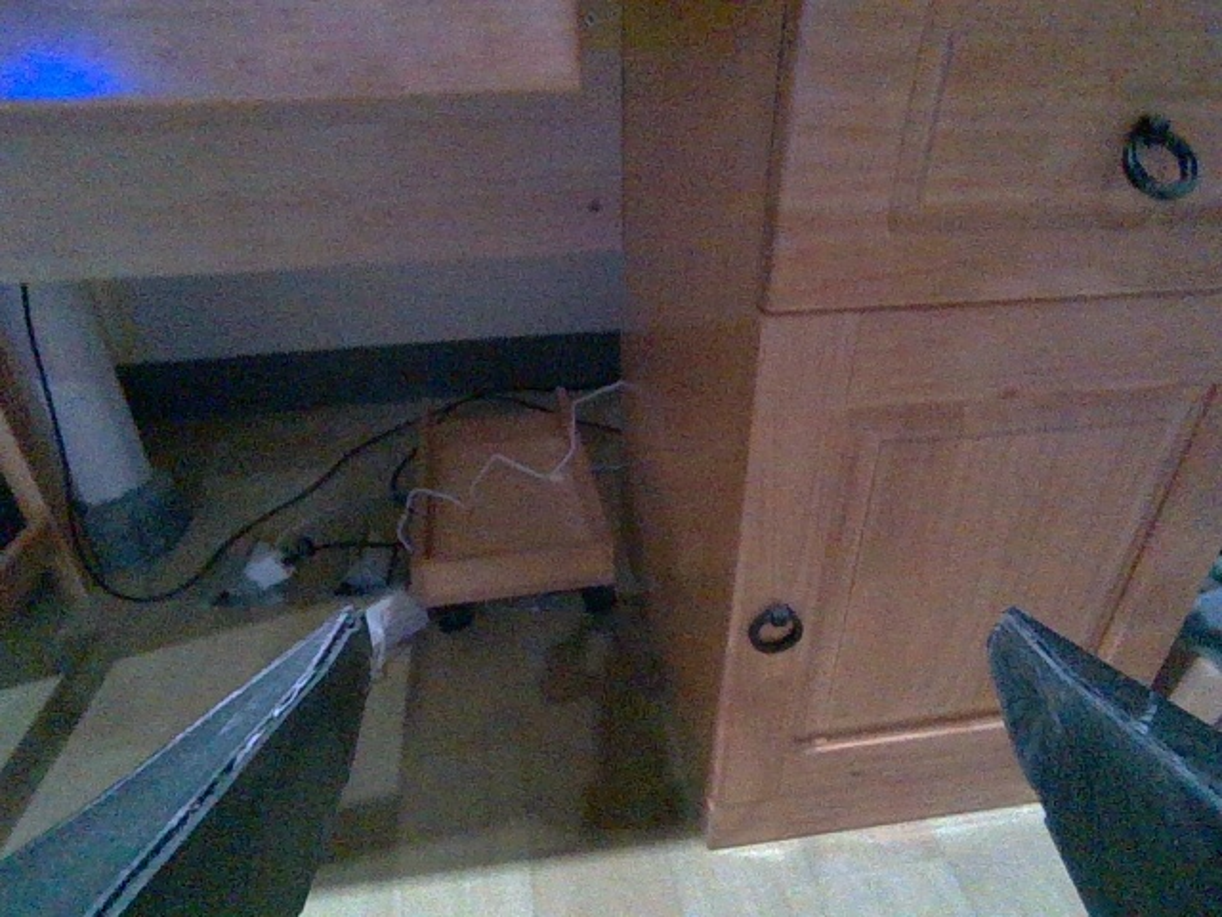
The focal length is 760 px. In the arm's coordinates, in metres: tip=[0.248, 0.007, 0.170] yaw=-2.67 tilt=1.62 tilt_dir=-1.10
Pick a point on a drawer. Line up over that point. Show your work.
Drawer: pixel (1012, 136)
Going straight down, the gripper lands: below the image
Error right in the image ≈ 0.206 m
Error up in the image ≈ 0.358 m
Image right, in the arm's axes = (cos(yaw), sin(yaw)) = (cos(-2.67), sin(-2.67)) = (-0.891, -0.454)
Image up, in the arm's axes = (-sin(yaw), cos(yaw)) = (0.454, -0.891)
Move = error right × image right + error up × image up = 0.206 × (-0.891, -0.454) + 0.358 × (0.454, -0.891) = (-0.021, -0.413) m
Target = tip + move = (0.248, 0.007) + (-0.021, -0.413) = (0.227, -0.406) m
Distance to move = √((-0.021)² + (-0.413)²) = 0.414 m
Lined up before moving (within 0.02 m)? 0.414 ≥ 0.02, so no
